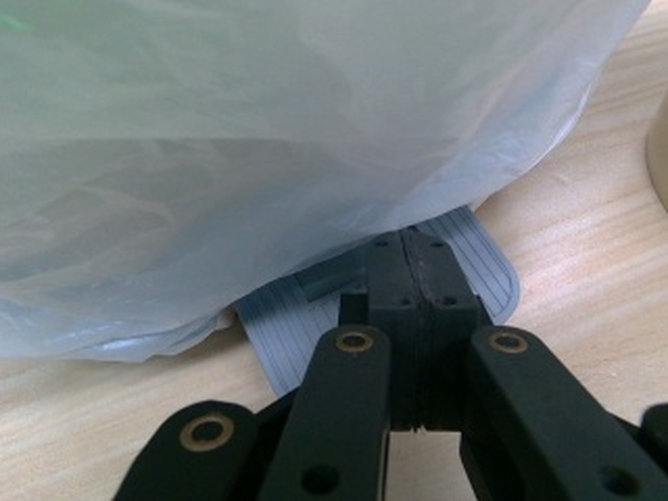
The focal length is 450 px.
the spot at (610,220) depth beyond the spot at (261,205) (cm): 6.0
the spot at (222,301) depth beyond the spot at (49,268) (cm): 2.7
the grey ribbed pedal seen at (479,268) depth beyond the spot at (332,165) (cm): 4.6
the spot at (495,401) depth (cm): 6.1
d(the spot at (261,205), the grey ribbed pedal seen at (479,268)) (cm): 6.8
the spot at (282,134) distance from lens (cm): 6.4
